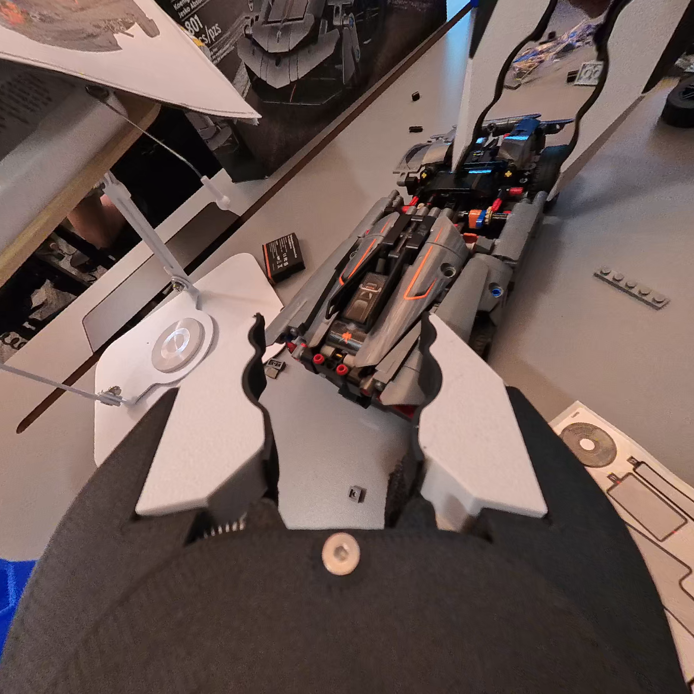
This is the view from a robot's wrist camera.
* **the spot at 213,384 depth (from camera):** 8.9 centimetres
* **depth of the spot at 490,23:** 16.4 centimetres
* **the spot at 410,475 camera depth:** 18.3 centimetres
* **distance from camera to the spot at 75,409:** 33.1 centimetres
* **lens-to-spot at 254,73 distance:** 35.2 centimetres
